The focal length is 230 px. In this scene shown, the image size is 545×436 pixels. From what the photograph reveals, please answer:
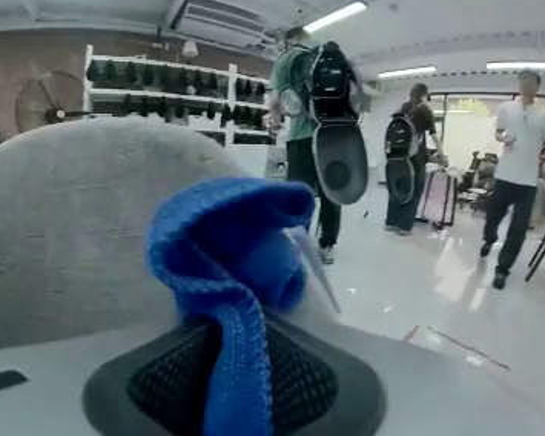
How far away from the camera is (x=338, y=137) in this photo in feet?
3.861

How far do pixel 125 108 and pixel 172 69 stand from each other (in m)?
0.825

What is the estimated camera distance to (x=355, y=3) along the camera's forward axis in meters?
1.968

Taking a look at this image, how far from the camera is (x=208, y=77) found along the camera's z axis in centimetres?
284.4

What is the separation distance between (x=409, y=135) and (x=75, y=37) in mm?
4461

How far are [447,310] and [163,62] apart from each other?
377.1cm

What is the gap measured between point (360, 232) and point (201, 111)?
2595 mm

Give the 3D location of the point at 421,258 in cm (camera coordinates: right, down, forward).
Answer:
(130.1, 36.9, 188.7)

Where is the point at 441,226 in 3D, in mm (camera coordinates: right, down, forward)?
(2113, 139, 2632)

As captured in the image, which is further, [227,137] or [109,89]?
[227,137]

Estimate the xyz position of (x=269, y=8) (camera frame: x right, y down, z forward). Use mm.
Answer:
(41, -3040, 2625)

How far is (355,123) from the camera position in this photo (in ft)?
3.827

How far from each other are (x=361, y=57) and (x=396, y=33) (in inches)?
47.00

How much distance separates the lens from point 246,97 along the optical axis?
324.9 centimetres

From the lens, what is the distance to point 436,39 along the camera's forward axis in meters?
2.866

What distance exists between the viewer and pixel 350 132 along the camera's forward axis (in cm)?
118.1

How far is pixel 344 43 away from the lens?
3625 mm

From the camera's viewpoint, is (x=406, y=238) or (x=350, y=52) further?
(x=350, y=52)

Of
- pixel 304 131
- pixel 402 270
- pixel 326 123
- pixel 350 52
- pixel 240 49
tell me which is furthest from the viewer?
pixel 350 52

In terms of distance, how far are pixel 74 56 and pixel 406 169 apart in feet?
14.679

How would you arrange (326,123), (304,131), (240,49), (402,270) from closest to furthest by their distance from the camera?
(326,123) < (304,131) < (402,270) < (240,49)

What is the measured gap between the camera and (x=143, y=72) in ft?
7.711

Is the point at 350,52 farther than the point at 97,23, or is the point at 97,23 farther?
the point at 350,52
